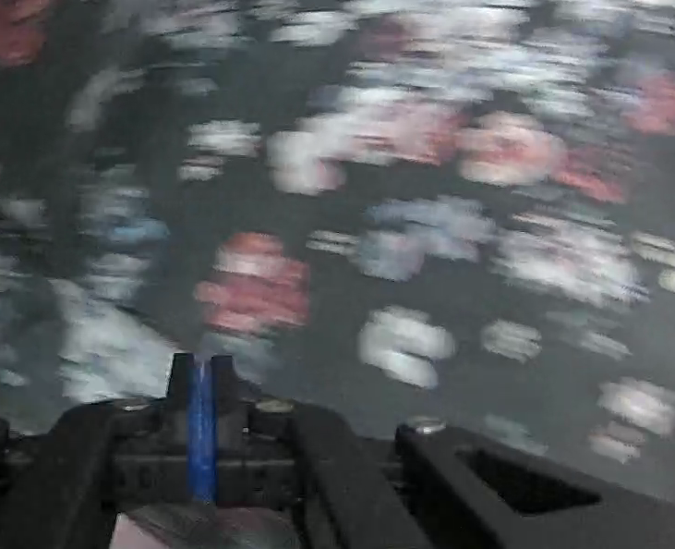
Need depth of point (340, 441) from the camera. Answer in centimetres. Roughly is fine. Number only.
9
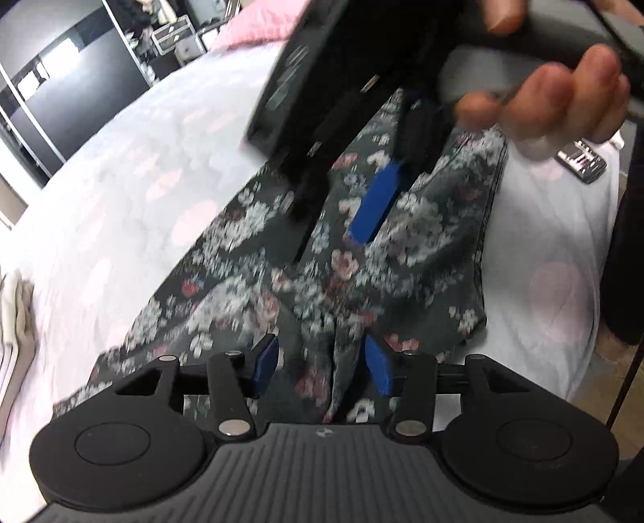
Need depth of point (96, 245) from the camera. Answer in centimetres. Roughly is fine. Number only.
39
